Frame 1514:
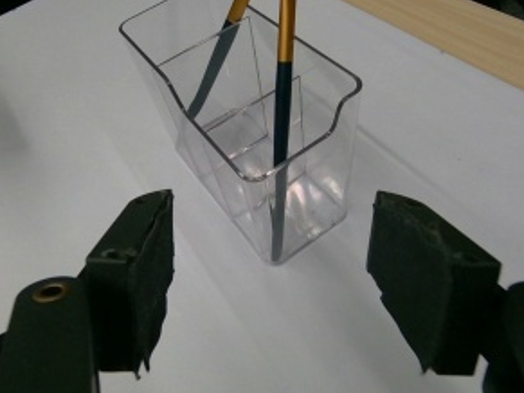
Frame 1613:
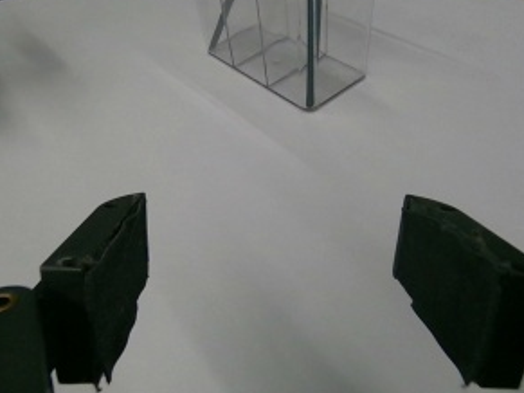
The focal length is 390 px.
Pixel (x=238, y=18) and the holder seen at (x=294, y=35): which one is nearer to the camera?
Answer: The holder seen at (x=294, y=35) is nearer.
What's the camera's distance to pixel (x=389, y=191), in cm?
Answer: It's roughly 21.5 centimeters from the lens.
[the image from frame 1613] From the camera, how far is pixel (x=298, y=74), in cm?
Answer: The camera is 24.8 centimeters from pixel (x=298, y=74).
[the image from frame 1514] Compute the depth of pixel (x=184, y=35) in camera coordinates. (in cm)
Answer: Roughly 23.3 centimeters from the viewpoint.
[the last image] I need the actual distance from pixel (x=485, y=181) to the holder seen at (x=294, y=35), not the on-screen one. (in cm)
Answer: Around 13.0 centimeters, point to point.
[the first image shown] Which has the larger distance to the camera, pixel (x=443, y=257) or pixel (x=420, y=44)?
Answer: My answer is pixel (x=420, y=44).
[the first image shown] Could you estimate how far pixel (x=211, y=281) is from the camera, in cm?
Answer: The camera is 23.0 centimeters from pixel (x=211, y=281).
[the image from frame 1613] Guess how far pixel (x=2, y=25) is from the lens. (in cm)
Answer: It's 43.1 centimeters away.
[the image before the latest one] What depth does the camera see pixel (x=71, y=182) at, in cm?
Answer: Roughly 28.7 centimeters.
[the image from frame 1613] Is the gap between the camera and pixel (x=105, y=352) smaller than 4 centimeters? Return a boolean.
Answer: False
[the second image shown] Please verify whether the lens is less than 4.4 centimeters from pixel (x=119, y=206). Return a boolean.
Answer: False
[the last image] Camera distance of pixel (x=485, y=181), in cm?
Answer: The camera is 21.2 centimeters from pixel (x=485, y=181).
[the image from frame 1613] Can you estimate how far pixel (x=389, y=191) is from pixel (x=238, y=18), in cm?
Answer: Around 15.1 centimeters, point to point.
